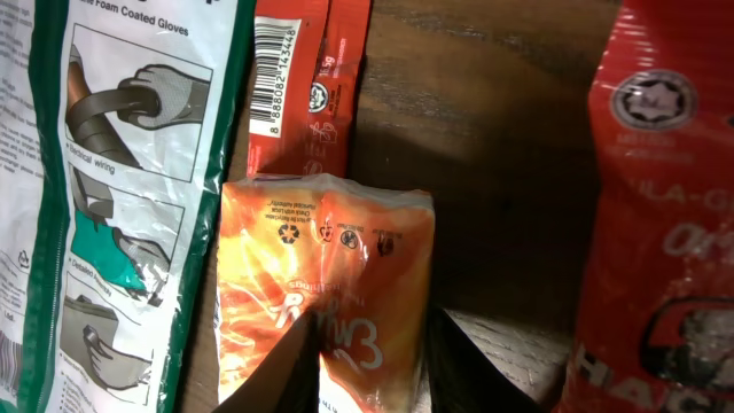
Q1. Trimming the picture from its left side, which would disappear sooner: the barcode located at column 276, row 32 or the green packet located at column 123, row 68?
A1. The green packet

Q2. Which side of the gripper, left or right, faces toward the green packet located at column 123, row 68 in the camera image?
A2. Left

